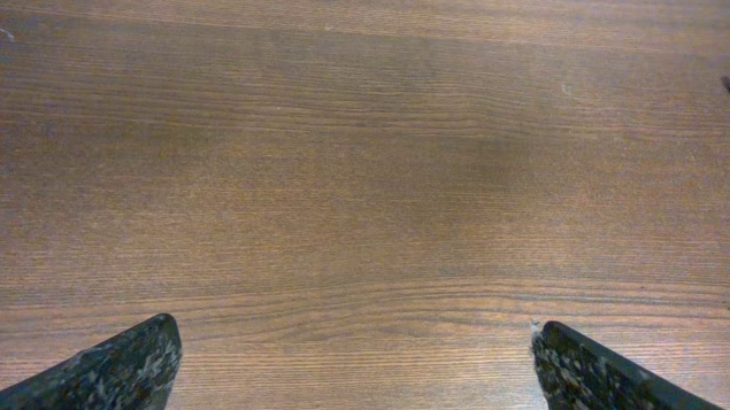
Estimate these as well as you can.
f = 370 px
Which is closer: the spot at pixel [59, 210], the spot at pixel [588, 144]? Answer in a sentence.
The nearer one is the spot at pixel [59, 210].

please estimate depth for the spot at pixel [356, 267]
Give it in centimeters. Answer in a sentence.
The spot at pixel [356, 267] sits about 29.4 centimetres away.

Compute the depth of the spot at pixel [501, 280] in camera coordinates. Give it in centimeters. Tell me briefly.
Depth: 30.4 centimetres.

